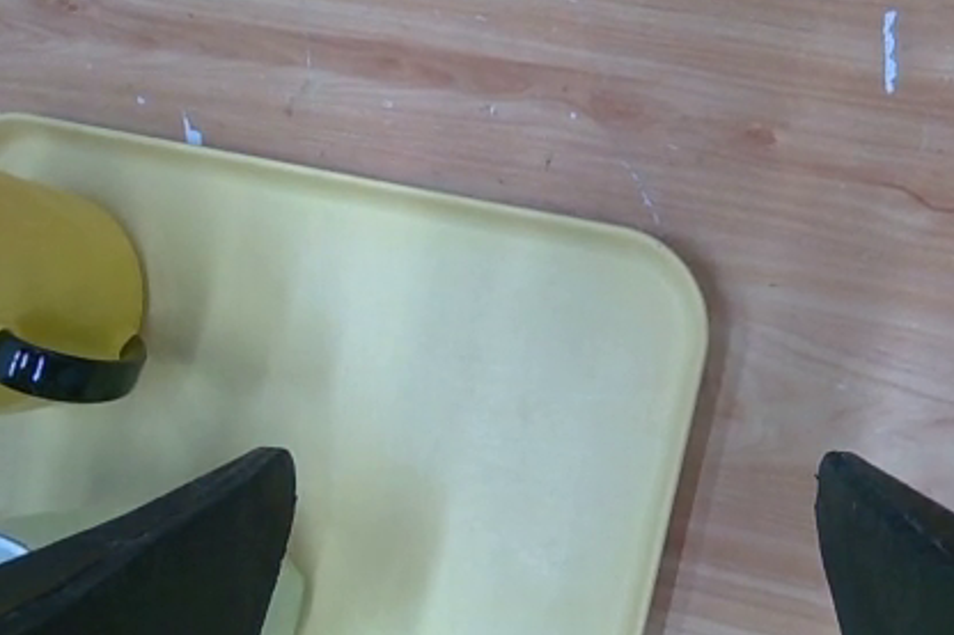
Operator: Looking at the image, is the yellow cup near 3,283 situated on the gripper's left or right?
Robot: Left, that's it.
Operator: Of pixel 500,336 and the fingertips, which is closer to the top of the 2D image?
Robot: Pixel 500,336 is closer to the top edge than the fingertips.
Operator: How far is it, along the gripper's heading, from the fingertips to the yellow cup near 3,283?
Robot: 10.9 cm.
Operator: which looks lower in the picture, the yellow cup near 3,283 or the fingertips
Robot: The fingertips are lower in the picture.
